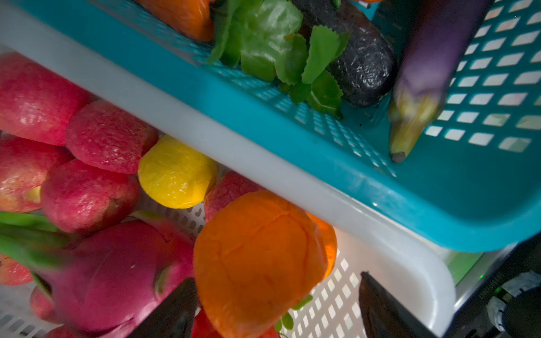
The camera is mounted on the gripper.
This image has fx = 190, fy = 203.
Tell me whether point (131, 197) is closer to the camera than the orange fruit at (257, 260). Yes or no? No.
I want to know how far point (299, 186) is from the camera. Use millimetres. That's 80 mm.
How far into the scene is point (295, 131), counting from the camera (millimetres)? I'd say 75 mm.
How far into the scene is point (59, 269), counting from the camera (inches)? Maybe 4.8 in.
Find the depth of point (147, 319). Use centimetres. 6.7 cm or so.
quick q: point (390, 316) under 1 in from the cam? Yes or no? No.
